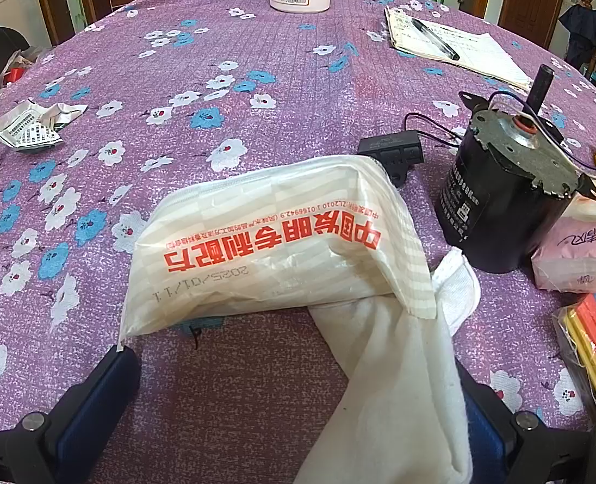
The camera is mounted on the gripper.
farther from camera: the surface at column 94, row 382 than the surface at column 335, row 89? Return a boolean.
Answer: False
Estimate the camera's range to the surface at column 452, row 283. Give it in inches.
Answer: 4.5 in
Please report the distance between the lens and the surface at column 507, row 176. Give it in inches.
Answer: 4.1 in
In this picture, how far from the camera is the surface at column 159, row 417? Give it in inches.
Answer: 3.8 in
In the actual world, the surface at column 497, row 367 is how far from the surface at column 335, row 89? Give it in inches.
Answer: 8.2 in
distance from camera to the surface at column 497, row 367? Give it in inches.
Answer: 4.3 in
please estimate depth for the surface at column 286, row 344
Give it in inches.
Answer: 4.5 in
